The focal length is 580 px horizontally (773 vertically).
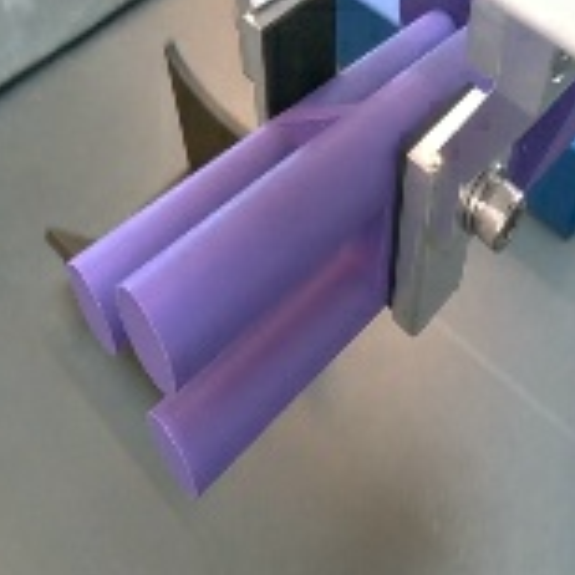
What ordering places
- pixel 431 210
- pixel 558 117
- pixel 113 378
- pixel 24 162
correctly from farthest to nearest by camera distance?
pixel 24 162, pixel 113 378, pixel 558 117, pixel 431 210

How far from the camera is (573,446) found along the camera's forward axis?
0.28 m

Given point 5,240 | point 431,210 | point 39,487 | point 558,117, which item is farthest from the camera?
point 5,240

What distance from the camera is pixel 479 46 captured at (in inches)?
4.07

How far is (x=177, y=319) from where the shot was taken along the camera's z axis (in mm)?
91

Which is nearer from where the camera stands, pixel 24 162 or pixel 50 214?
pixel 50 214

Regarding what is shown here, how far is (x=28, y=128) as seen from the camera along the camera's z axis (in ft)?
1.48

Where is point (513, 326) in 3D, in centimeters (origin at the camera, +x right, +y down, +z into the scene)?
(12.9, 1.7, 32.3)

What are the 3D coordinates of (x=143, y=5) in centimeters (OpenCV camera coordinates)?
(-12.3, -18.1, 52.3)

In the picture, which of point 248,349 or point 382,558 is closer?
point 248,349

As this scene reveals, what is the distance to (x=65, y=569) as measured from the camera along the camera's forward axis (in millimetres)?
278

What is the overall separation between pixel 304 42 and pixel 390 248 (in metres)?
0.04

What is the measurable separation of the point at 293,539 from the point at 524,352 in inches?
5.86

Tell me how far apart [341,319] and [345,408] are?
19.0 centimetres

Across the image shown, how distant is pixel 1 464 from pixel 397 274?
0.865ft

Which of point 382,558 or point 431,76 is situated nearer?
point 431,76

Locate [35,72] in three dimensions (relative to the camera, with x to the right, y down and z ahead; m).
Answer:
(-0.200, -0.127, 0.486)

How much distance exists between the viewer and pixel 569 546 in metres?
0.26

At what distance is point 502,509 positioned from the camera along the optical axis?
0.887 feet

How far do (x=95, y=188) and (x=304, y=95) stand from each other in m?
0.30

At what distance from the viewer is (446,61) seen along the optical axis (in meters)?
0.12

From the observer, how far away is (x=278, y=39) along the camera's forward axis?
132mm

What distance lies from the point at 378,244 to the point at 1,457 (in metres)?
0.27
